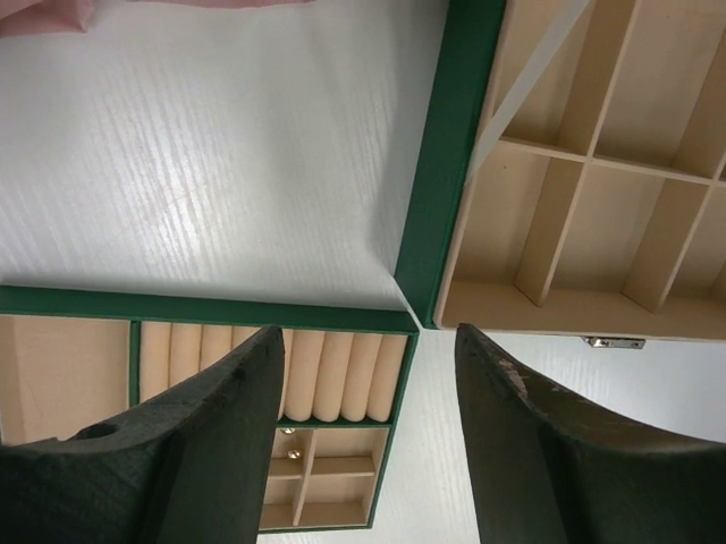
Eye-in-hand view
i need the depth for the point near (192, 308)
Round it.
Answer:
26cm
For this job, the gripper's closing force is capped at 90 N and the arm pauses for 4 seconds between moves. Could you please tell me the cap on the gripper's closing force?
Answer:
The gripper's closing force is capped at 90 N.
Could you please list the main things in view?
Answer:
Jewelry box sections, gripper fingers, pink material, white surface
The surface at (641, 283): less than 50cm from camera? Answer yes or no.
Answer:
yes
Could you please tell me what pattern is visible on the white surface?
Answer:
Faint streaky lines, like wood grain
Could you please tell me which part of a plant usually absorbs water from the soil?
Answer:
The roots usually absorb water from the soil.
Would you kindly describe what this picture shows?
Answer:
Two dark gripper fingers hover over an open green and beige compartmented box on a white surface, with some pink material at the top left.
